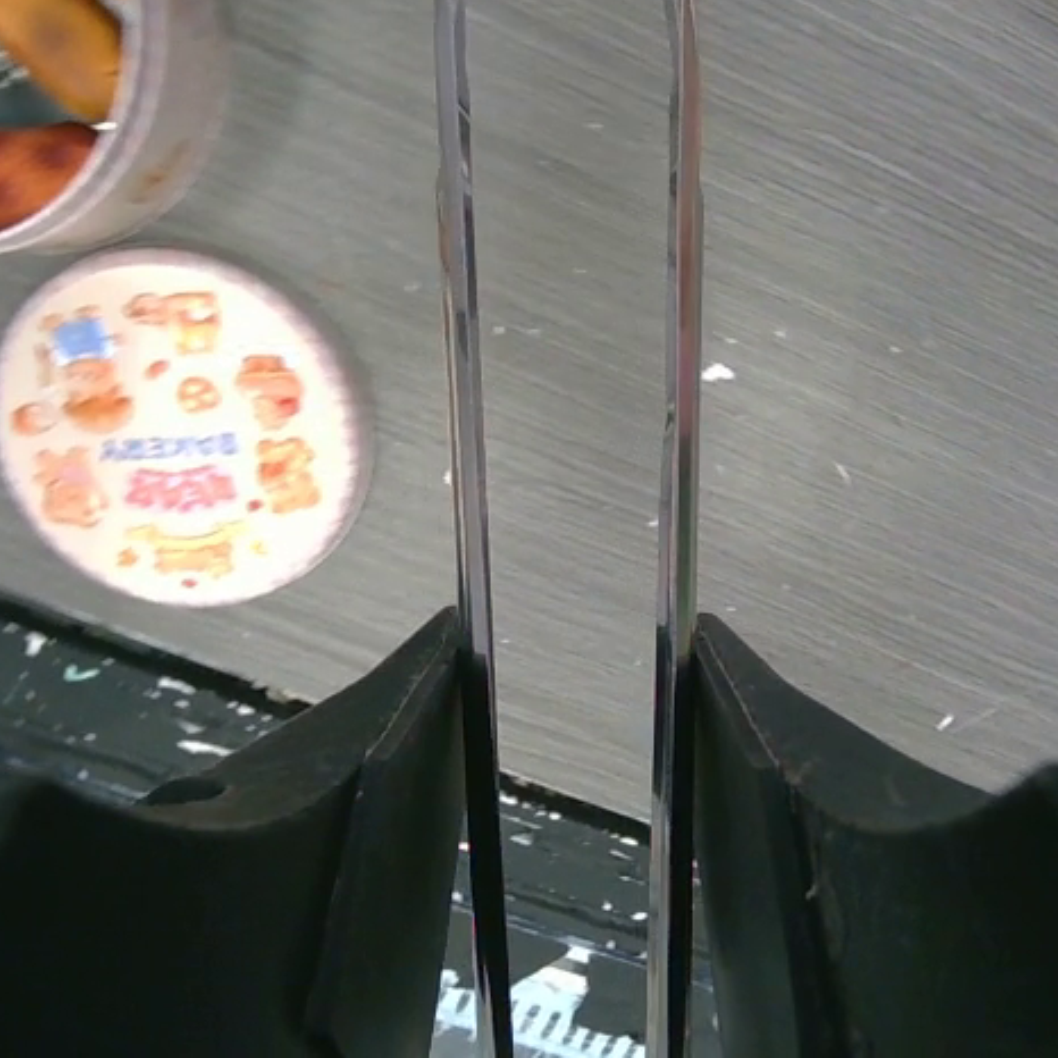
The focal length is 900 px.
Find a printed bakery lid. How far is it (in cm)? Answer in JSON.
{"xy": [182, 446], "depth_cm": 32.2}
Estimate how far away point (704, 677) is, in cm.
11.4
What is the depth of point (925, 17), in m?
0.302
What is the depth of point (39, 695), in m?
0.365
